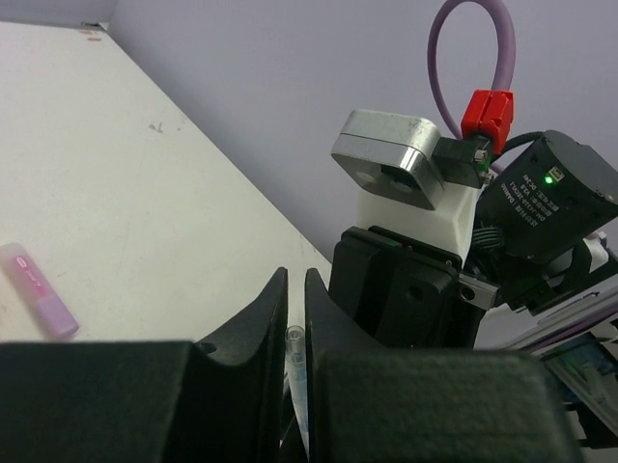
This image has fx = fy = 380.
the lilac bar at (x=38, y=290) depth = 37.2 cm
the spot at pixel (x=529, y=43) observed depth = 53.0 cm
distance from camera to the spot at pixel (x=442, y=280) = 15.5 cm
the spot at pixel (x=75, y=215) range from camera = 46.4 cm
